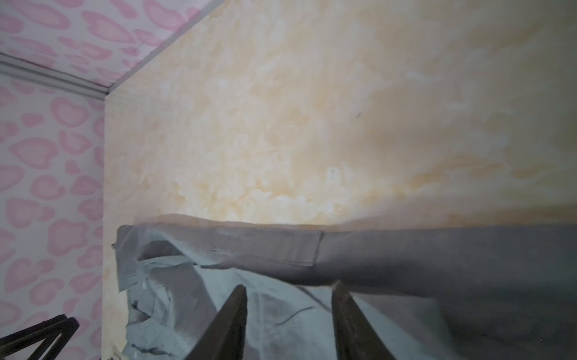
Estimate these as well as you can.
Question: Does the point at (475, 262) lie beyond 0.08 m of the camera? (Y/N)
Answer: Y

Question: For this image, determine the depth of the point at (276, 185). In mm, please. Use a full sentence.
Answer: The point at (276, 185) appears at a camera distance of 208 mm.

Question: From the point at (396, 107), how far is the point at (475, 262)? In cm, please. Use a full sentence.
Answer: The actual distance between the point at (396, 107) and the point at (475, 262) is close to 10.2 cm.

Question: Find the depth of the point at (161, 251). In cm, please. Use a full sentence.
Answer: Looking through the camera, the point at (161, 251) is about 31.2 cm away.

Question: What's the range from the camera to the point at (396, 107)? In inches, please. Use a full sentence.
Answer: The range from the camera to the point at (396, 107) is 5.8 in.

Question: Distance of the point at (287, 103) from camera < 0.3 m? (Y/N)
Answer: Y

